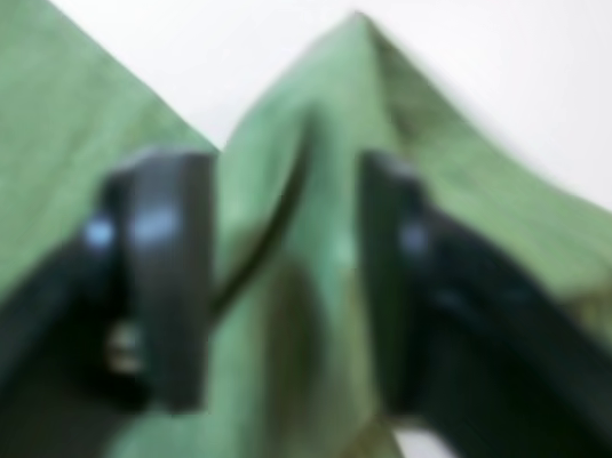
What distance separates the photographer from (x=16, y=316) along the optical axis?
3.01 inches

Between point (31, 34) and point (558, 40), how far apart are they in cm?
19.1

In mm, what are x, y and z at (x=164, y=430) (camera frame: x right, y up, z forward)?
(-47, -67, 204)

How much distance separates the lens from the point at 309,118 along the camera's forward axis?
20.6 centimetres

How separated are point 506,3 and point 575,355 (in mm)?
202

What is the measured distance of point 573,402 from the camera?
0.06 meters

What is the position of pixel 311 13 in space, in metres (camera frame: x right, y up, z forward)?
(0.002, 0.074, 0.218)

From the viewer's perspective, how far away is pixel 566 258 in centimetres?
24.1

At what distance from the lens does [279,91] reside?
212 mm

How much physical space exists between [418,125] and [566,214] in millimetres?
70

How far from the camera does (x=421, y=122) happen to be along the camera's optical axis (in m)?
0.23

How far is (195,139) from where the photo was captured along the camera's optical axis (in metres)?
0.20

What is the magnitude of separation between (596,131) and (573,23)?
4.3 cm

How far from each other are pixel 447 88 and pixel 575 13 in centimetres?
6.3

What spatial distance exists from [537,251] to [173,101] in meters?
0.14

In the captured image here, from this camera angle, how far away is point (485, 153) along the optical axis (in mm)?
236

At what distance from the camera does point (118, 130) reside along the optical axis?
19.0cm

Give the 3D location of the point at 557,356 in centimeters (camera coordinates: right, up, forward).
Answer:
(2.7, -1.4, 6.9)
